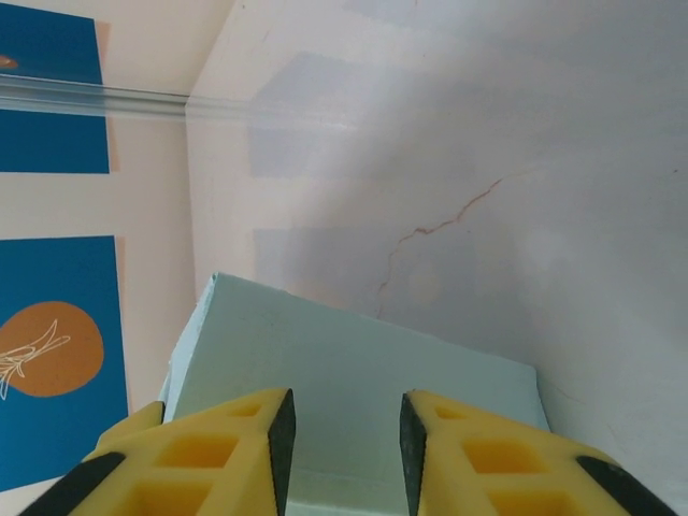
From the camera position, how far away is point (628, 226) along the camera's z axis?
0.10 m

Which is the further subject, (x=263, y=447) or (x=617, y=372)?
(x=617, y=372)

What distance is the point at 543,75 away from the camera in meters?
0.12

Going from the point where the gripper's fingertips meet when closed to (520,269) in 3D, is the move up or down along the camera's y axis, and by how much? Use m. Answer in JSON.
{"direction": "up", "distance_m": 0.030}

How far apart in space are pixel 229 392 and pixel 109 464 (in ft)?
0.15

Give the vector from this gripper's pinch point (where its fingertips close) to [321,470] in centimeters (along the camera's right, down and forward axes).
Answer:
(-0.6, 1.9, 1.0)

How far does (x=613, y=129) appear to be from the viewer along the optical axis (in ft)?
0.34

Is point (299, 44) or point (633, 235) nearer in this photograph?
point (633, 235)

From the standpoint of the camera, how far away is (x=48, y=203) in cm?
69.4

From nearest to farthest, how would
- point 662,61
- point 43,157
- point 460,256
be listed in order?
point 662,61, point 460,256, point 43,157

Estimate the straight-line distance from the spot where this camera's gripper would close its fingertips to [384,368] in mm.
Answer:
27

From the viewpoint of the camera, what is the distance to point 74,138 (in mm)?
707

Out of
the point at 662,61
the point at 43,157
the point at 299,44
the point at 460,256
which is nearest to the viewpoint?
the point at 662,61

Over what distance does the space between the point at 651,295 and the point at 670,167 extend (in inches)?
1.17

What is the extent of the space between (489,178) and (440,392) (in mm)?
72

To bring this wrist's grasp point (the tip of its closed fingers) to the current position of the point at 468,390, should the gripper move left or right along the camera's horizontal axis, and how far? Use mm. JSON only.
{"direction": "right", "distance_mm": 35}

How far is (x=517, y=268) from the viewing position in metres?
0.13

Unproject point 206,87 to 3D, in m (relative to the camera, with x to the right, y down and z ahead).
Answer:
(-0.179, -0.226, 0.557)

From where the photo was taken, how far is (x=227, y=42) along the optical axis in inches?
17.48

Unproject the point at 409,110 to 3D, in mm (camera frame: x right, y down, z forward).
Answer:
(28, -62, 178)

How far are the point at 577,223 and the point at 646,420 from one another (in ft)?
0.17

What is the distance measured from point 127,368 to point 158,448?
0.80 m

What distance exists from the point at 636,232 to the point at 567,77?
1.82 inches

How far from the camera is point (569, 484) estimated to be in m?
0.06

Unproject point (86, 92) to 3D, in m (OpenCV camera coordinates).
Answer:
(-0.422, -0.273, 0.692)

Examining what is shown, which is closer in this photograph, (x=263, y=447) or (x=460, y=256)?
(x=263, y=447)

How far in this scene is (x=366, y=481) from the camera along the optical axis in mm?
106
